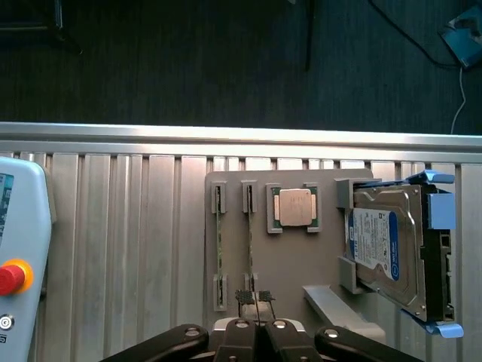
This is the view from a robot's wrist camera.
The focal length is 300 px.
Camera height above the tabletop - 370 millimeters
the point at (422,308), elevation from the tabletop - 155 millimeters
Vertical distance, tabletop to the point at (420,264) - 154 millimeters
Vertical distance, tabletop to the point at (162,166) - 0 millimeters
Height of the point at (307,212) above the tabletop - 23 millimeters
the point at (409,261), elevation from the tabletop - 142 millimeters
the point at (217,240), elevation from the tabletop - 26 millimeters
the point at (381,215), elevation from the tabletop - 103 millimeters
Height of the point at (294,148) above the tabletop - 0 millimeters
